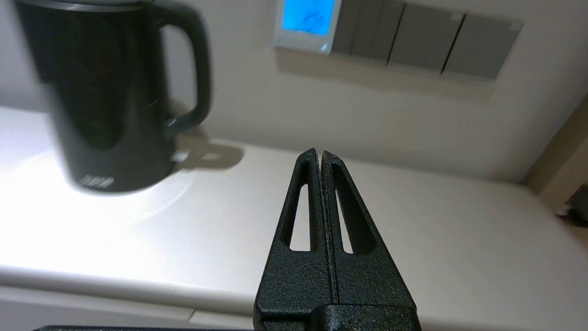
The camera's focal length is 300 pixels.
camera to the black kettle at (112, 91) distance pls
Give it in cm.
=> Maybe 32.3 centimeters.
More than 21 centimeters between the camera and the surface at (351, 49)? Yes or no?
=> Yes.
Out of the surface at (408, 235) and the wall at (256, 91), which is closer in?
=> That's the surface at (408, 235).
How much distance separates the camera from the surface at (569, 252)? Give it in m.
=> 0.424 meters or so.
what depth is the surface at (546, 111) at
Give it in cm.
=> It's about 48.5 centimeters away.
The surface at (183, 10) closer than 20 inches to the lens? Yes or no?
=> Yes.
